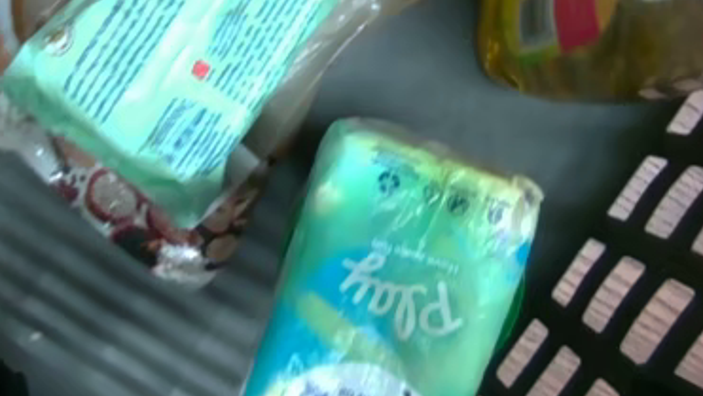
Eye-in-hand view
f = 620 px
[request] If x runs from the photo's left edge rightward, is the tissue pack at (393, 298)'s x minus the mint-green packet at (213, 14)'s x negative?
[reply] no
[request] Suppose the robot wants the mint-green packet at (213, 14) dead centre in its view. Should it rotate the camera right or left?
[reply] left
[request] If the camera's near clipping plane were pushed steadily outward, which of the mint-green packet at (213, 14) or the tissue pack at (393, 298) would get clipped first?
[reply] the tissue pack
